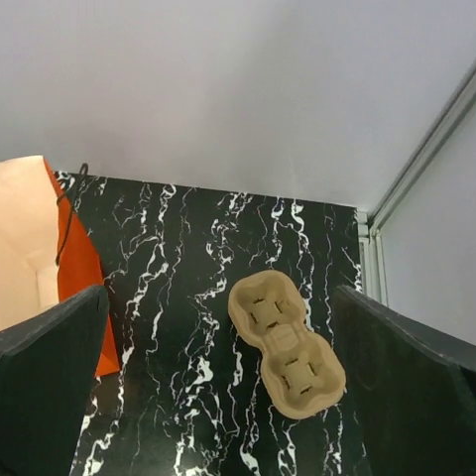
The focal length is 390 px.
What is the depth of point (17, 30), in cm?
52.4
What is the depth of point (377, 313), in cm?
10.8
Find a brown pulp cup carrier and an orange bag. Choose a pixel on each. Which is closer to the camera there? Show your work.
Brown pulp cup carrier: pixel (301, 369), depth ≈ 58.2 cm
Orange bag: pixel (6, 218), depth ≈ 47.1 cm
Comparison: 47.1 < 58.2
Closer: orange bag
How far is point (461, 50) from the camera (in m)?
0.478
